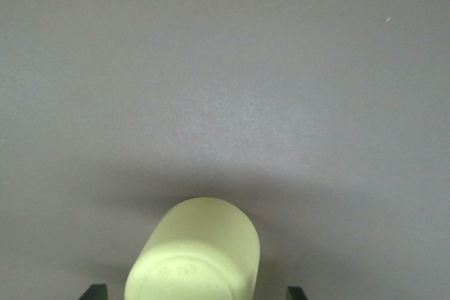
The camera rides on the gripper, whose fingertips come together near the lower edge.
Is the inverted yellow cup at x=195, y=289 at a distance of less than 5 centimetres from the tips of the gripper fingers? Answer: yes
